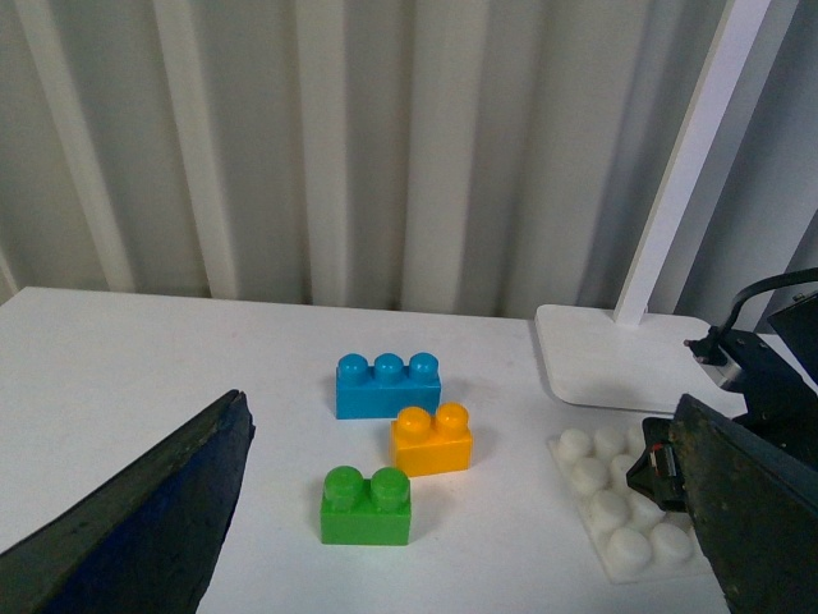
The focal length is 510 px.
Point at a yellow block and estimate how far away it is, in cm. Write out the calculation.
Pixel: (433, 439)
Edge pixels: (389, 445), (470, 434)
Apparent span = sqrt((470 - 389)^2 + (445 - 434)^2) = 82 px
Actual span ≈ 6.8 cm
Distance from the camera = focal length * actual span / apparent span = 510 * 6.8 / 82 = 42.3 cm
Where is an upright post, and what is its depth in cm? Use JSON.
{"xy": [667, 192], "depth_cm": 51.1}
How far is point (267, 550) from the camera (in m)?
0.368
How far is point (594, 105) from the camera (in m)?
0.556
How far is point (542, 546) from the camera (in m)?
0.386
